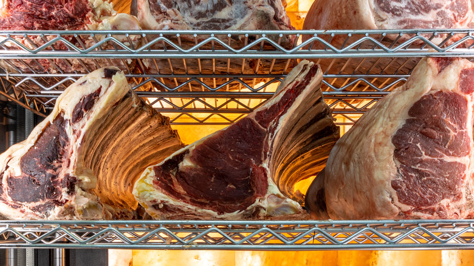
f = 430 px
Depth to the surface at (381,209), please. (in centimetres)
62.9 centimetres
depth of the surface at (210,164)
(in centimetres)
64.7 centimetres
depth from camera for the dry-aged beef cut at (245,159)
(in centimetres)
64.6 centimetres
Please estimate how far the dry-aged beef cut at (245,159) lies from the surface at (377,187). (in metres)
0.197 metres
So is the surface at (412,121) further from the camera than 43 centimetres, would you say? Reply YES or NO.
YES
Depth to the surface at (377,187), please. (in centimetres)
62.7 centimetres
